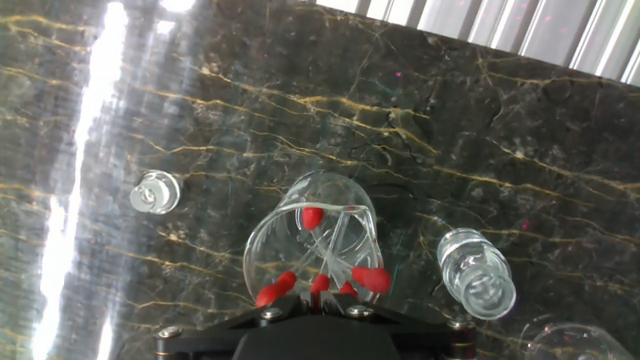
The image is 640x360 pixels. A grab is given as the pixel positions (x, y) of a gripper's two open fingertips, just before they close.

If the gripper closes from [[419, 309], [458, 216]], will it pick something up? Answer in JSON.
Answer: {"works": false, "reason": "slips"}

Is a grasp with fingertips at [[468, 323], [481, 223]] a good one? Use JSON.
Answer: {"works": true}

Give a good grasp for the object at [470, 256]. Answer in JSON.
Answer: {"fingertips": [[432, 291], [518, 251]]}

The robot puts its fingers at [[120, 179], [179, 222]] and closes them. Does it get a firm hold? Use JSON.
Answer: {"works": true}

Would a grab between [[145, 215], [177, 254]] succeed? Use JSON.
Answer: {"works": false, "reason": "misses"}

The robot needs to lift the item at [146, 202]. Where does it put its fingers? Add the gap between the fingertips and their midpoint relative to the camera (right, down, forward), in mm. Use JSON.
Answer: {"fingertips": [[135, 175], [167, 216]], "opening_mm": 43, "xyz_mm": [-146, 18, 384]}

